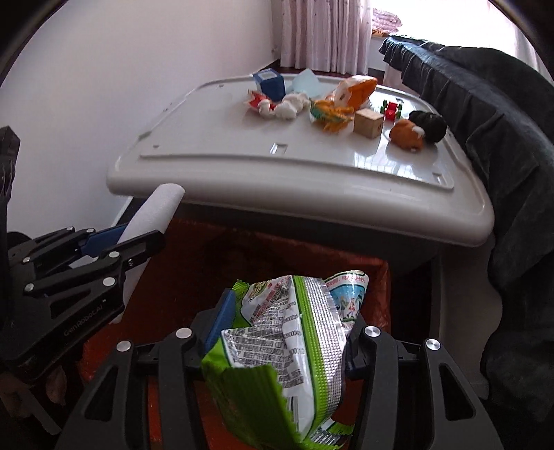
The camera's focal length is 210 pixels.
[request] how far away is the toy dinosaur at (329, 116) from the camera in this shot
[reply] 26.5 centimetres
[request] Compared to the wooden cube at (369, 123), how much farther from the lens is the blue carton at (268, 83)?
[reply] 6.2 centimetres
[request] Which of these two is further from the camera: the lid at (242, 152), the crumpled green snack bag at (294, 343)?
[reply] the lid
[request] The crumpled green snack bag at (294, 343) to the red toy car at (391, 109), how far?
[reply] 42.5 centimetres
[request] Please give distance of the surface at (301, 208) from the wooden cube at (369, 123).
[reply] 18.0 centimetres
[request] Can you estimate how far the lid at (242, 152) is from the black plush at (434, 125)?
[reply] 29.8 centimetres
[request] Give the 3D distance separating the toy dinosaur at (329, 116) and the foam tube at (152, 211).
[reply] 26.2 centimetres
